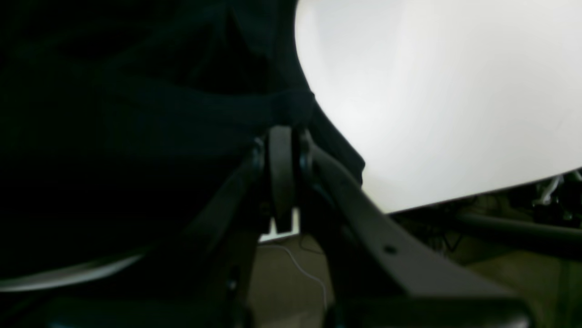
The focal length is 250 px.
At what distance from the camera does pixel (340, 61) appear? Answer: approximately 0.216 meters
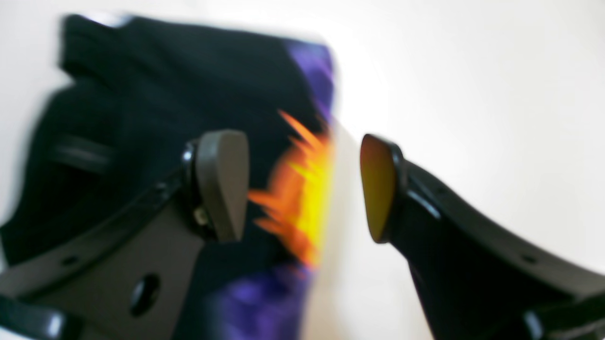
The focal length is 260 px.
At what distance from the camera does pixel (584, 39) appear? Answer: approximately 0.274 meters
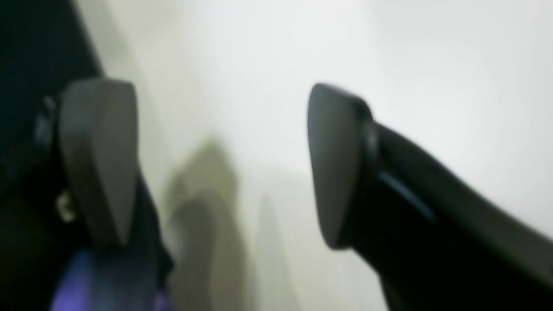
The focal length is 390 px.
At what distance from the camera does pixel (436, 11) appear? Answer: approximately 0.182 meters
